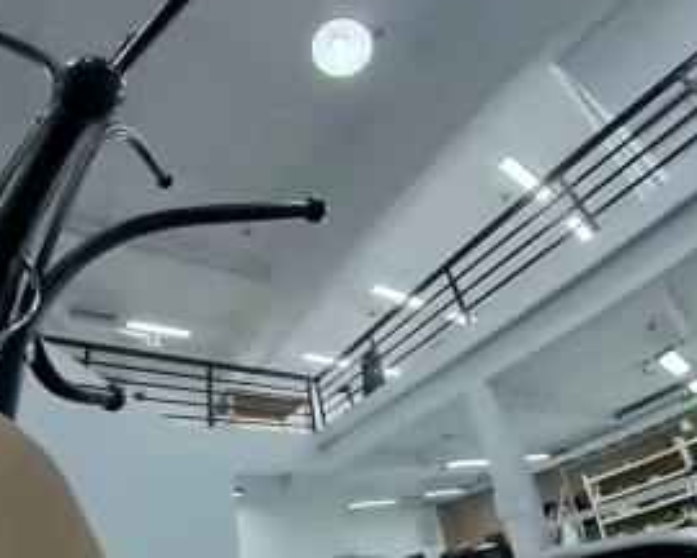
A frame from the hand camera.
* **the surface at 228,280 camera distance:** 591.4cm
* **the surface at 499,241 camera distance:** 375.0cm
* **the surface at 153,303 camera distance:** 593.9cm
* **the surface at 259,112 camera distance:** 435.7cm
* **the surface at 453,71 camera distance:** 413.9cm
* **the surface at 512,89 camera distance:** 419.7cm
